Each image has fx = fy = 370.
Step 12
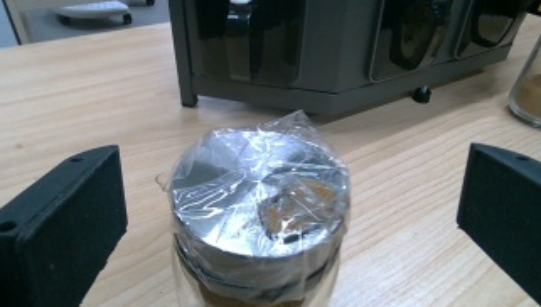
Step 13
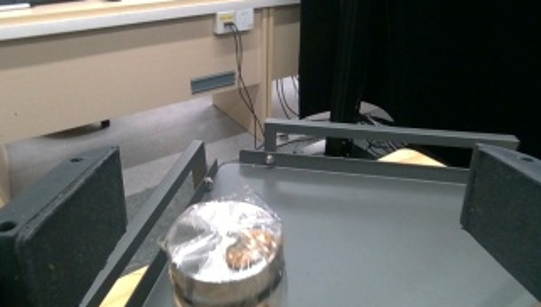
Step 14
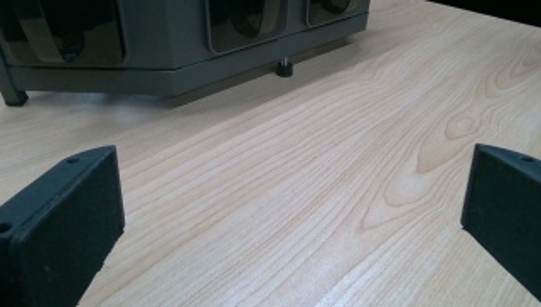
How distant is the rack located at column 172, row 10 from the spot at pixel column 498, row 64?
Approximately 33.9cm.

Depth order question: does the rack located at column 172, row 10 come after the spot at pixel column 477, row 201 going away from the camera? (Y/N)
Y.

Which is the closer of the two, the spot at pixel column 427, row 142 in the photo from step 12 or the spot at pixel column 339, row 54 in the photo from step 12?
The spot at pixel column 339, row 54 in the photo from step 12.

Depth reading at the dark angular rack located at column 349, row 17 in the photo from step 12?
Approximately 23.5cm.

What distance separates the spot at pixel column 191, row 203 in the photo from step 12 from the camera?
Approximately 10.3cm.

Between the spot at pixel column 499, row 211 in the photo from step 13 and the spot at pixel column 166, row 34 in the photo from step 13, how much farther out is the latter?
Approximately 133.4cm.

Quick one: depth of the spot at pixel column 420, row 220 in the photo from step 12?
Approximately 23.3cm.

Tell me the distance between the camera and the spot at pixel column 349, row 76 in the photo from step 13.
Approximately 152.4cm.

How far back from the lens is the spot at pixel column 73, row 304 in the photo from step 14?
Approximately 7.0cm.

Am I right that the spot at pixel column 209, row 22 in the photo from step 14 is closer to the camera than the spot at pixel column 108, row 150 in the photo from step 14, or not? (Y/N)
N.

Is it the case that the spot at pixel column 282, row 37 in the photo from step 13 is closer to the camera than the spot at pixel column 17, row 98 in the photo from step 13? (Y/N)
N.

